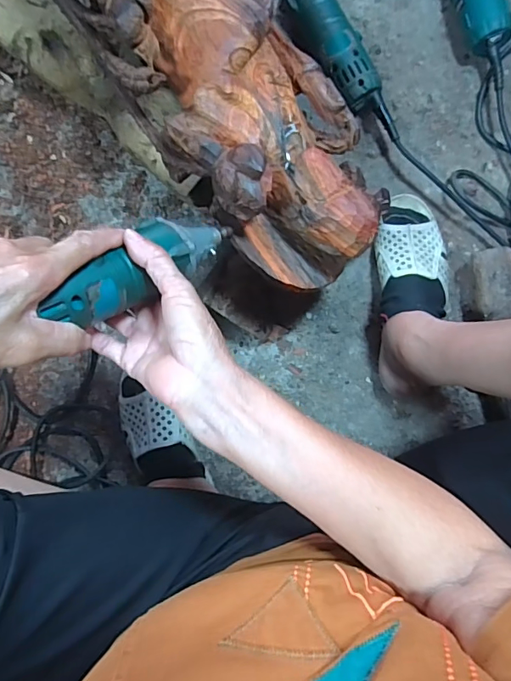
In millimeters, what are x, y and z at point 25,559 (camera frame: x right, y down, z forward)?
(-147, 143, 326)

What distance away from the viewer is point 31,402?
2.107 feet

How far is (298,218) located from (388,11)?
0.345 m

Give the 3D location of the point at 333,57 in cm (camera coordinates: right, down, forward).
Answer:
(9.1, -32.2, 53.2)

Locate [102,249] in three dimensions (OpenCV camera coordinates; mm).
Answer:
(-101, -62, 331)

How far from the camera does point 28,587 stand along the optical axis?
0.326m

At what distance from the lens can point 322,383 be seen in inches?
23.74

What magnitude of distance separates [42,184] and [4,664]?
516mm

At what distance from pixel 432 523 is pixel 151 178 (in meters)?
0.517

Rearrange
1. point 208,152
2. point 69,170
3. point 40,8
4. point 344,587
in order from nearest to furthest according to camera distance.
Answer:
point 344,587 → point 208,152 → point 40,8 → point 69,170

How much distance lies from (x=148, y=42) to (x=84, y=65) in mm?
199

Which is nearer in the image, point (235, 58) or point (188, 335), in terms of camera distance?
point (188, 335)

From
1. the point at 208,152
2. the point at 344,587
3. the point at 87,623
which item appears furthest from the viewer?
the point at 208,152

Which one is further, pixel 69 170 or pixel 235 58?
pixel 69 170

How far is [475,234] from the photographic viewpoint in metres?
0.570

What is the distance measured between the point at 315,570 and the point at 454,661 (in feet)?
0.399

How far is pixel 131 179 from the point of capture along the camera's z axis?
0.620m

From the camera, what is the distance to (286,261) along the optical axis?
46.5 cm

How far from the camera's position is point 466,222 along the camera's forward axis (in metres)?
0.574

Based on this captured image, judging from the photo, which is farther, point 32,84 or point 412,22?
point 32,84

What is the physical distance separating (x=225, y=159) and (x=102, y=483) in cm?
44.5

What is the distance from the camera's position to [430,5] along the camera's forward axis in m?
0.561

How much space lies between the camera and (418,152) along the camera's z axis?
22.59 inches
